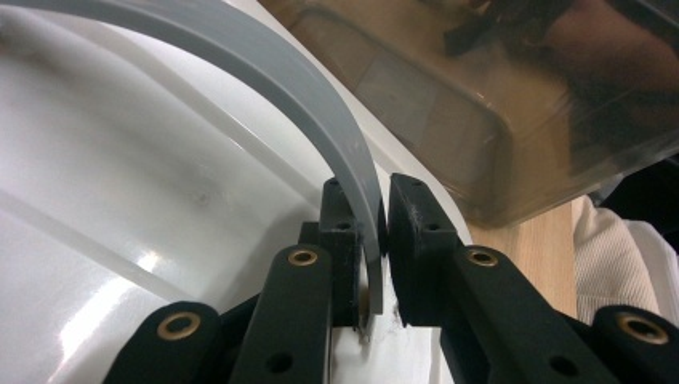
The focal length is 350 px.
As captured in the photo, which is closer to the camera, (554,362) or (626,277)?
(554,362)

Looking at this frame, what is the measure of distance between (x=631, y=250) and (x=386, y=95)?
0.28 meters

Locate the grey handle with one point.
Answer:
(321,103)

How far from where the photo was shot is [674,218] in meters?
0.41

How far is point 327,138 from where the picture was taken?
0.08m

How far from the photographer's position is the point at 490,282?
66 millimetres

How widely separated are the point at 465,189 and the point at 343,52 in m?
0.13

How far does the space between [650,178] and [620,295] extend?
0.675 feet

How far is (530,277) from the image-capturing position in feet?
0.65

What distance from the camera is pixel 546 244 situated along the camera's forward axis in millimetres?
219

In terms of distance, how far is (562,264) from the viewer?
215mm

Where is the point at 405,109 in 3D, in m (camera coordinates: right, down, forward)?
(0.045, -0.056, 0.236)

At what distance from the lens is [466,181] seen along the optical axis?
0.22 meters

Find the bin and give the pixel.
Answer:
(447, 120)

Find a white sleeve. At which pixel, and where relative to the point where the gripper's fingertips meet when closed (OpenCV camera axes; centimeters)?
[615, 256], offset (23.9, 5.1, 19.7)

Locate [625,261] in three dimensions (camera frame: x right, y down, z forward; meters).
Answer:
(0.254, 0.062, 0.307)

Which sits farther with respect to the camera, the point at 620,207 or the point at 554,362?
the point at 620,207

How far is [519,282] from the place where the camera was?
6.6 cm

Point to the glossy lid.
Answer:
[120,208]

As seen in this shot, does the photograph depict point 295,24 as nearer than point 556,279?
No

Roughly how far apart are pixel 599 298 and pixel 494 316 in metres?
0.30
